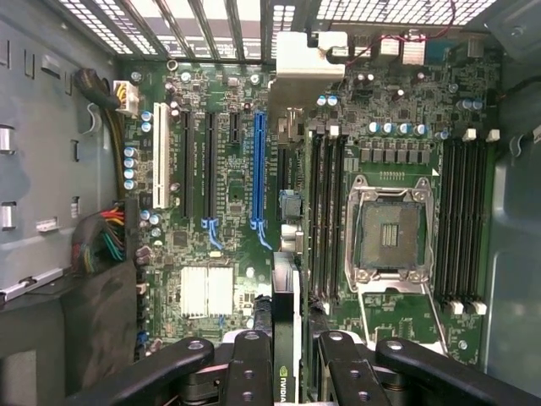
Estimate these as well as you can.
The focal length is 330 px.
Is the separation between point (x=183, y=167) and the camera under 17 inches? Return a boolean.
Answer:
True
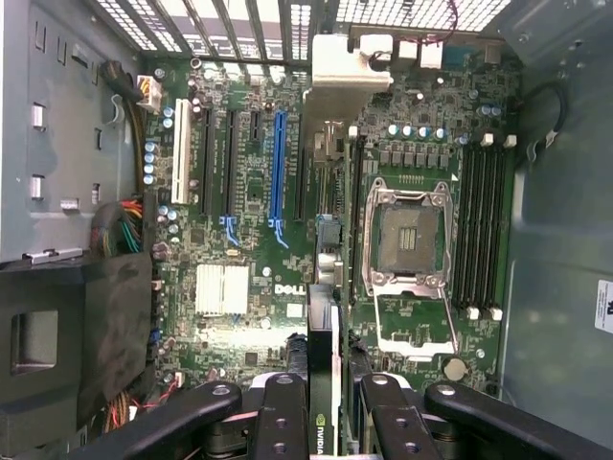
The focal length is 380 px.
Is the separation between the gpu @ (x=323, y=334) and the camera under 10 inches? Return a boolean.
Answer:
True
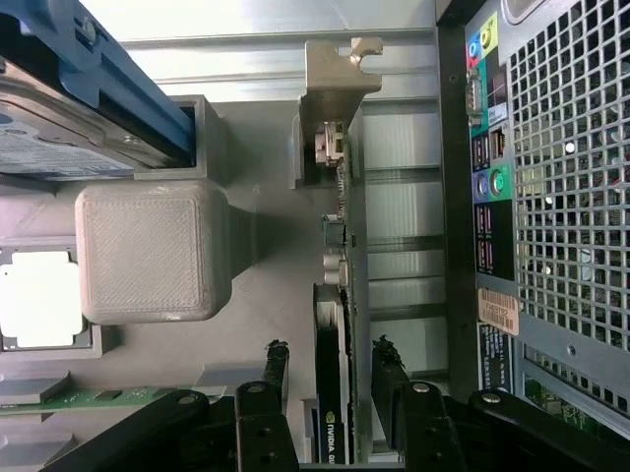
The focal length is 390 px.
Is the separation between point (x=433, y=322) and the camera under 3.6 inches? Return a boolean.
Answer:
False
